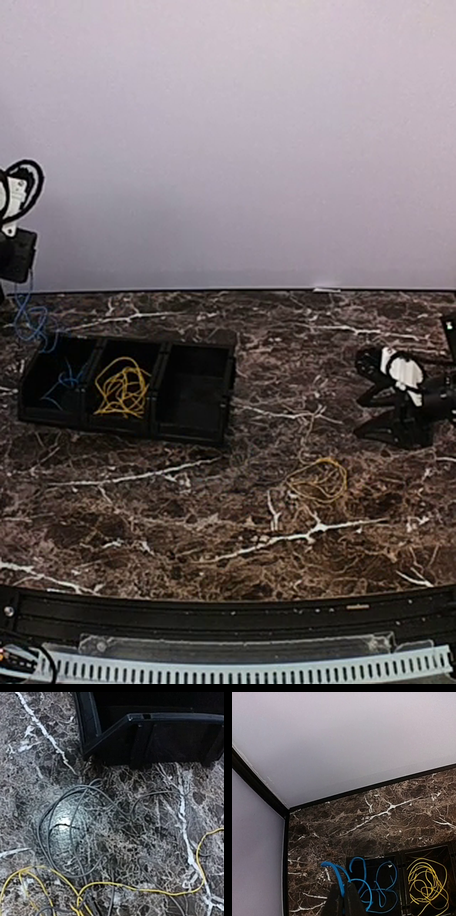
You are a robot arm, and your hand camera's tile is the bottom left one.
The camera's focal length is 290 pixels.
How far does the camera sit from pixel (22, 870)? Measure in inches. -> 9.6 in
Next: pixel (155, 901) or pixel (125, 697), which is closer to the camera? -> pixel (155, 901)
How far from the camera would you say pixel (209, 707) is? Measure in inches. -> 13.6 in
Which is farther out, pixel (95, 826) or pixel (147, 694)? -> pixel (147, 694)
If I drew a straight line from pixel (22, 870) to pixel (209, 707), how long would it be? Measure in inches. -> 11.5 in
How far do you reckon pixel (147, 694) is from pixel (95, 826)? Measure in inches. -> 7.7 in
